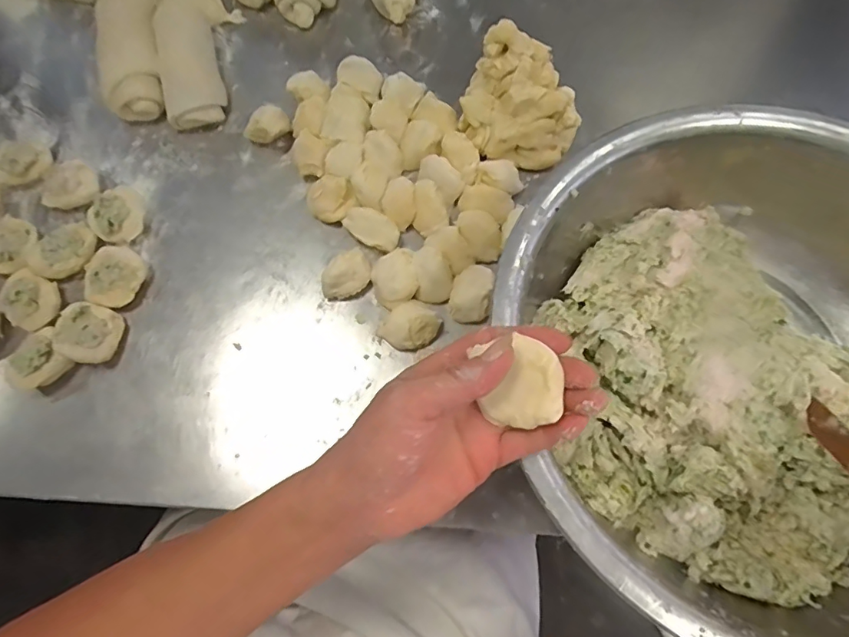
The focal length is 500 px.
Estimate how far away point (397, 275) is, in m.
0.457
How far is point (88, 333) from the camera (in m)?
0.431
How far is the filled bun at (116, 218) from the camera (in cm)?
50.2
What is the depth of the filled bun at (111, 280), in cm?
47.8
